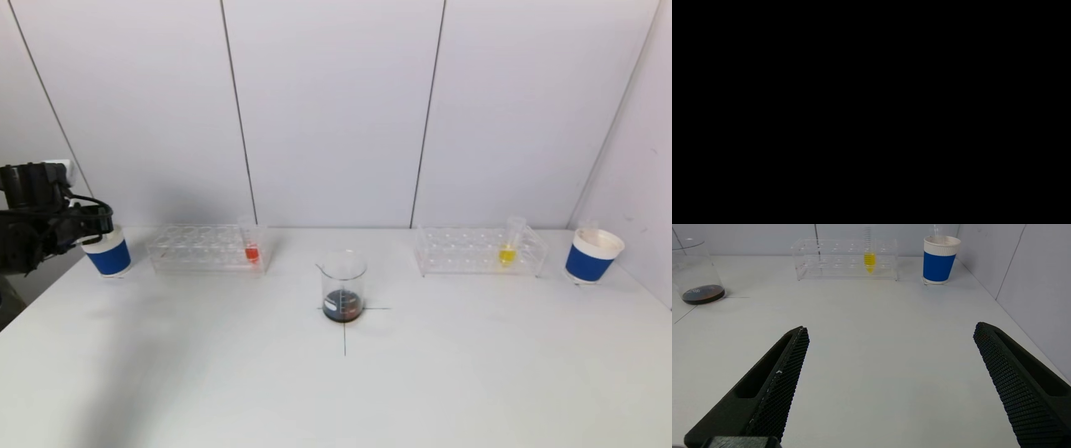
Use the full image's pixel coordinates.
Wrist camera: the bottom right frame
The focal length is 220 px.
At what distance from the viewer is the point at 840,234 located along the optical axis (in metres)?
0.634

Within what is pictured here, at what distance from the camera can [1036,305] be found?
0.334 metres

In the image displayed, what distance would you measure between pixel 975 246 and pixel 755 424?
0.607 meters

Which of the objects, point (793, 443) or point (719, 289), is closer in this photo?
point (793, 443)

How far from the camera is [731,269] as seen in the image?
0.578m

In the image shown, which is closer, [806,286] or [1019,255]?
[1019,255]

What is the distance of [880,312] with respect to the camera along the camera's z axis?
16.09 inches

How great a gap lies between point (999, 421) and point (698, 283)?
1.728 feet

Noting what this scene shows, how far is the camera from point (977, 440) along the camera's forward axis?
21.3 centimetres

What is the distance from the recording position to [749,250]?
2.169 feet

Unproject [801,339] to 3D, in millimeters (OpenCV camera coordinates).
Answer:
(-37, 2, 116)

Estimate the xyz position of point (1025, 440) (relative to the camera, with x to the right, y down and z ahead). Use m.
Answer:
(0.057, 0.039, 0.079)

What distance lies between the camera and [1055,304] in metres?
0.298

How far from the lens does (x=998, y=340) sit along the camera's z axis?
10.3 cm

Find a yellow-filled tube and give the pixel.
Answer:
[869, 253]

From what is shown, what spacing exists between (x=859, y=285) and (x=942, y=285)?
0.621 ft

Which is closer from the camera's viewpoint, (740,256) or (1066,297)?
(1066,297)

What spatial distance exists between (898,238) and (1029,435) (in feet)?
2.125
